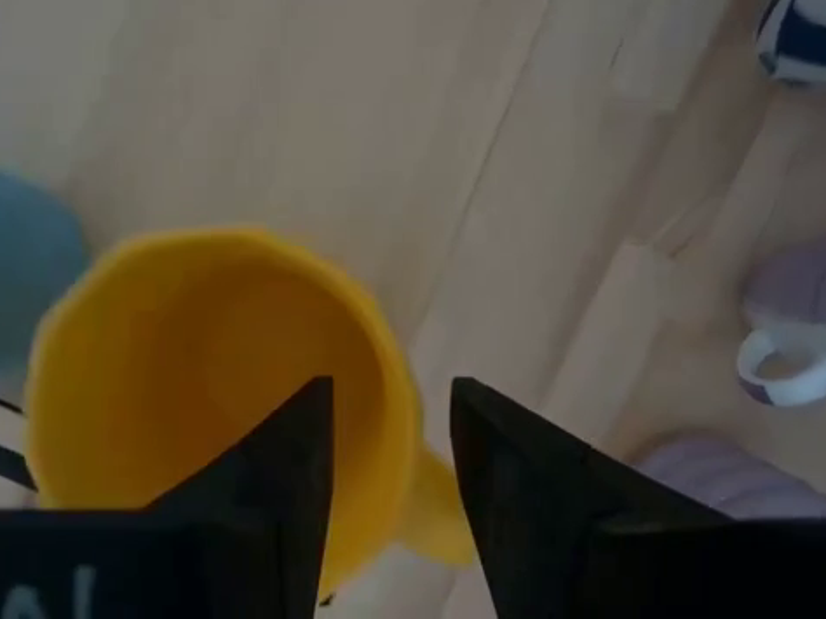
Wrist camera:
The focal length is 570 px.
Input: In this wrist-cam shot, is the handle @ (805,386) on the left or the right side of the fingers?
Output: Right, that's it.
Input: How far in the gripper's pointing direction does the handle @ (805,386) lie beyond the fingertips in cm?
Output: Estimated 15.0 centimetres.
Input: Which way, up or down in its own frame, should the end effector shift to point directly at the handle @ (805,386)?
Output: Move the gripper down.
